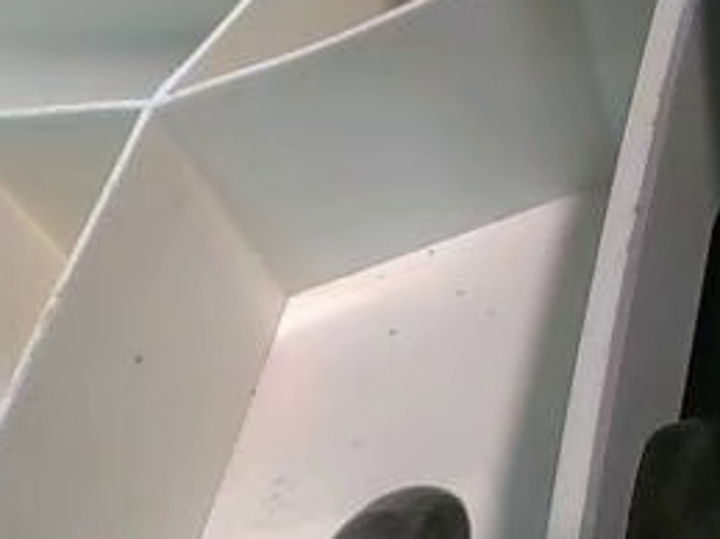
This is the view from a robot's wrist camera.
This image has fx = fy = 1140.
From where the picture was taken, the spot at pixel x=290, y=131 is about 15.1 centimetres away.
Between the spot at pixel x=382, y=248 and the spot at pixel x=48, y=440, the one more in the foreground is the spot at pixel x=48, y=440.
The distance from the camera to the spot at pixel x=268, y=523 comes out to 14.4 centimetres.
